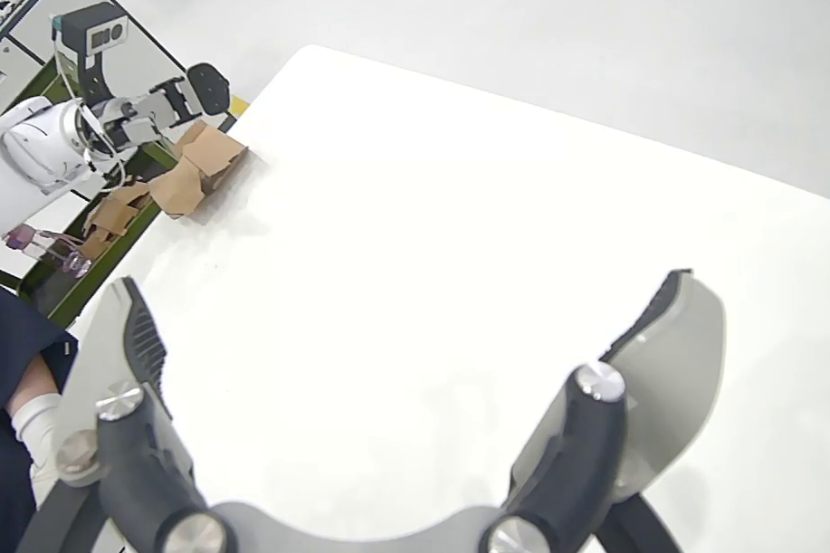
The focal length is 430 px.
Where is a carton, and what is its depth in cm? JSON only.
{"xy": [205, 155], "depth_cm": 61.8}
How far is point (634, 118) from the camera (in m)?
1.056
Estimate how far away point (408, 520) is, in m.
0.299
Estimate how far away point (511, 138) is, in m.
0.410
